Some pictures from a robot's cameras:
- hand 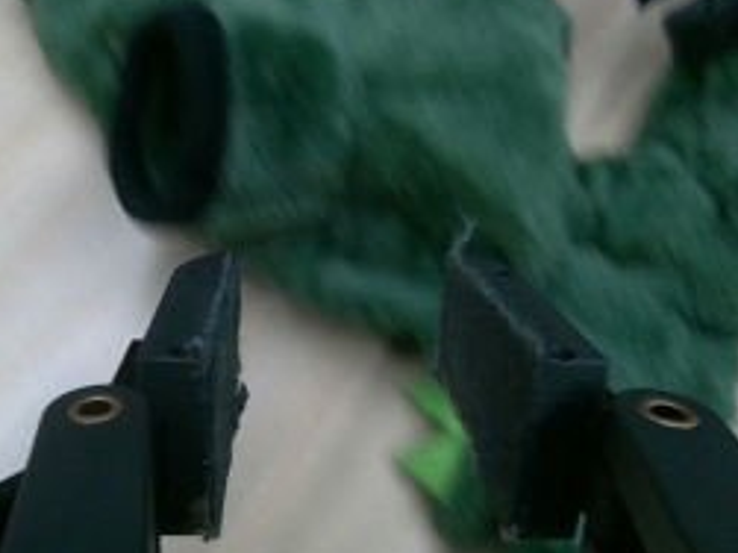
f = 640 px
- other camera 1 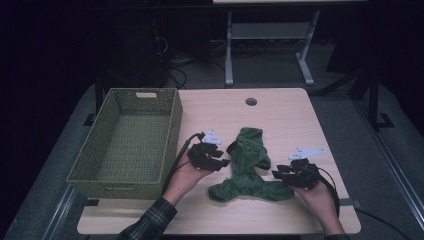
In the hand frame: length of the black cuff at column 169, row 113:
5 cm.
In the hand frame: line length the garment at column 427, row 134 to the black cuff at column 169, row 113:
7 cm.
